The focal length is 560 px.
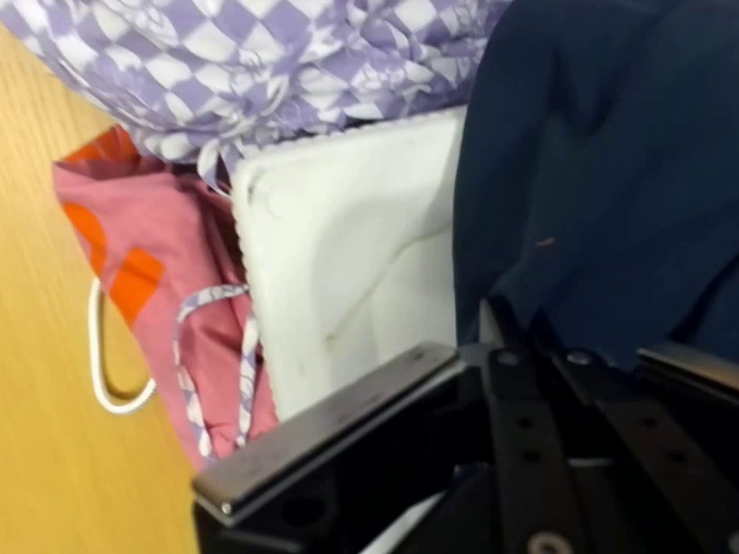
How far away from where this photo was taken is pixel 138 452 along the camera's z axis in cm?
38.6

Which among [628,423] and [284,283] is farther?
[284,283]

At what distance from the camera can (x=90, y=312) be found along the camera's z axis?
362 mm

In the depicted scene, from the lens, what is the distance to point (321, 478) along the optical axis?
0.090m

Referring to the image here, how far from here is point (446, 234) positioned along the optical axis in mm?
216

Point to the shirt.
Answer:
[657, 191]

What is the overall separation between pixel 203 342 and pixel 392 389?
21.5 centimetres

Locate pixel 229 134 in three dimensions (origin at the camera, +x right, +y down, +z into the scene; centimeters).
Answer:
(-6.3, -6.4, 26.1)

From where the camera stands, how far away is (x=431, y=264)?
0.217 metres

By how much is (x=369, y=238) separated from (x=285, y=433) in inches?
4.73

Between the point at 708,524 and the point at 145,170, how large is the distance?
287mm

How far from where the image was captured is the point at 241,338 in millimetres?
309

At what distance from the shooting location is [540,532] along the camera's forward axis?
6.8 centimetres

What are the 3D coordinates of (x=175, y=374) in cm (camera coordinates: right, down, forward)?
(-10.7, 5.5, 32.7)

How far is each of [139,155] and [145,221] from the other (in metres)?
0.042

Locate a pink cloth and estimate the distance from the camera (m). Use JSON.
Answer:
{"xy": [156, 254], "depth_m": 0.290}

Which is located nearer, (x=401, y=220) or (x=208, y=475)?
(x=208, y=475)

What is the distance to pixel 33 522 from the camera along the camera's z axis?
39.5cm

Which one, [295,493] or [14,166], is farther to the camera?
[14,166]
